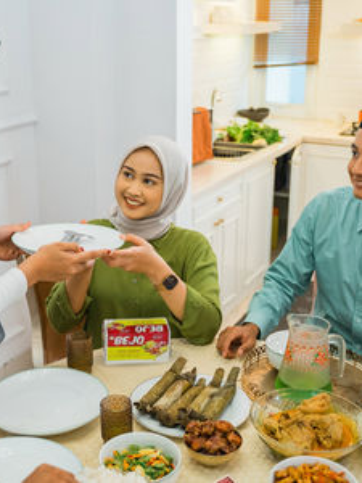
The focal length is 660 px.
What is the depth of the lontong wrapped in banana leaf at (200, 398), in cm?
145.1
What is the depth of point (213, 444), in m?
1.279
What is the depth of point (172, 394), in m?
1.486
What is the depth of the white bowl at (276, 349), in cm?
162.5
